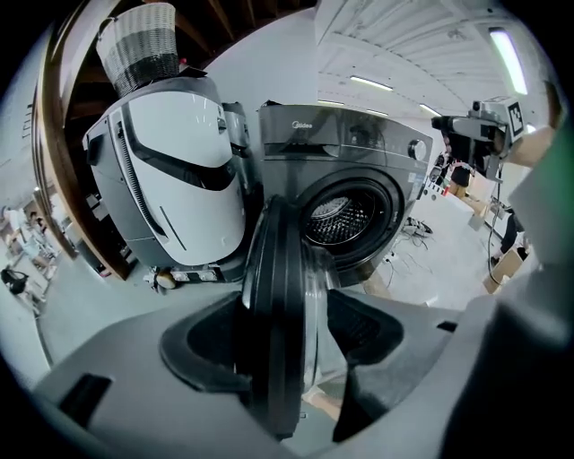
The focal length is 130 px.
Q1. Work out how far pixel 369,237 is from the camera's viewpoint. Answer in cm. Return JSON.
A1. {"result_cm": 57.1}

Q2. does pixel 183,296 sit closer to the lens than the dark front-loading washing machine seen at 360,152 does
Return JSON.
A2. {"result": false}

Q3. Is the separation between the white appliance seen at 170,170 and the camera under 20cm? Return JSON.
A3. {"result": false}

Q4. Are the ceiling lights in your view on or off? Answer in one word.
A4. On

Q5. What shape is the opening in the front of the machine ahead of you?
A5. Round

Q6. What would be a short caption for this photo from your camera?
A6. Gripper at an open washing machine

